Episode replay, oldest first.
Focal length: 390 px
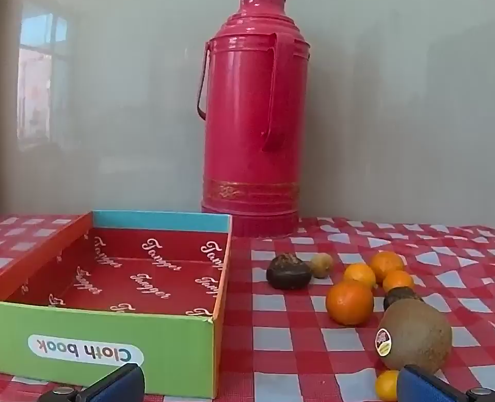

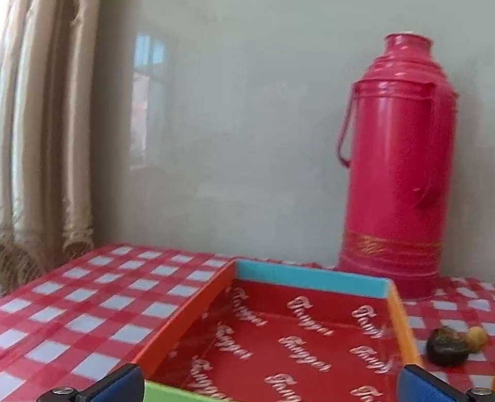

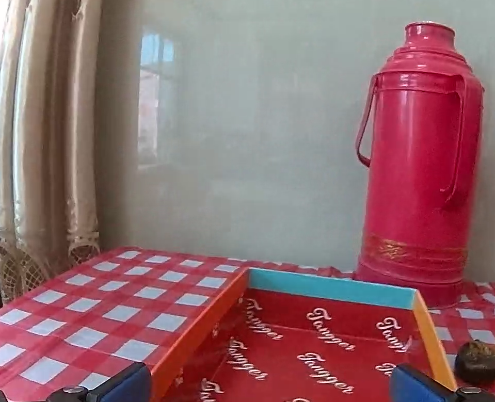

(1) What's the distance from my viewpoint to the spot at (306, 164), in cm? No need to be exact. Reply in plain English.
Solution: 60 cm or so.
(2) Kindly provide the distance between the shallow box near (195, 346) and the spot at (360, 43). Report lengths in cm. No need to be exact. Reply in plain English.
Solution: That's roughly 51 cm.
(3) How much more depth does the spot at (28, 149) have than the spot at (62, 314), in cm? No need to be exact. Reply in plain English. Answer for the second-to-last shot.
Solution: 22 cm farther.
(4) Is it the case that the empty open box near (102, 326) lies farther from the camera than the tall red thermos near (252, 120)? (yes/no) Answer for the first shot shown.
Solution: No
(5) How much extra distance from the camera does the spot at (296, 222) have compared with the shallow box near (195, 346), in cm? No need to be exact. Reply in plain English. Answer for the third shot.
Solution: The spot at (296, 222) sits 37 cm further back.
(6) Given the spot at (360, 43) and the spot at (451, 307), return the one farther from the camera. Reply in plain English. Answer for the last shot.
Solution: The more distant is the spot at (360, 43).
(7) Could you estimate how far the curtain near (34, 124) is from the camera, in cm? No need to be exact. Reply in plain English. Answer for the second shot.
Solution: The camera is 59 cm from the curtain near (34, 124).
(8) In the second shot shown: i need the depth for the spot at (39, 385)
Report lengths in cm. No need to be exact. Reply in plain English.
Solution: Roughly 24 cm.
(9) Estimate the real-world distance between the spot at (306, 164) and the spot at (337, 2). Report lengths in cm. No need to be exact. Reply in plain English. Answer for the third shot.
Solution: Close to 28 cm.
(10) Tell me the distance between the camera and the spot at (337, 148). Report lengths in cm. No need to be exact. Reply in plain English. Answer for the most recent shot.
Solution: Approximately 58 cm.
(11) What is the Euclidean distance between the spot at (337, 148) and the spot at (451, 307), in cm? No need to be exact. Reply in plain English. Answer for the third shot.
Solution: ~29 cm
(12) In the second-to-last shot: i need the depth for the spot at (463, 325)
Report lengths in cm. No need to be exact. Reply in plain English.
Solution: Estimated at 39 cm.
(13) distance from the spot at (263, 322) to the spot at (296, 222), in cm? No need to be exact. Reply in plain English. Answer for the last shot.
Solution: approx 26 cm
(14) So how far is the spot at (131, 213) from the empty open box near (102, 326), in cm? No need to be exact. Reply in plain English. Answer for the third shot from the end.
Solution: roughly 24 cm
